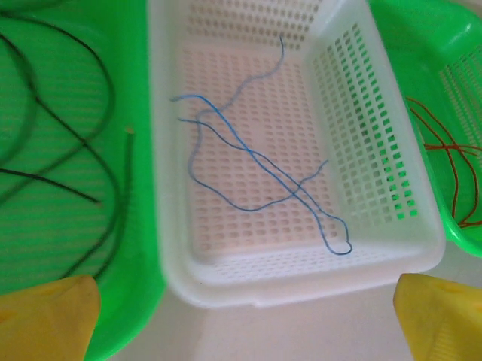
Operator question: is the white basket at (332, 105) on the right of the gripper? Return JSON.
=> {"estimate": true}
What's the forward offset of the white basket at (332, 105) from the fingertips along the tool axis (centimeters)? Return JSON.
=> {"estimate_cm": 32.8}
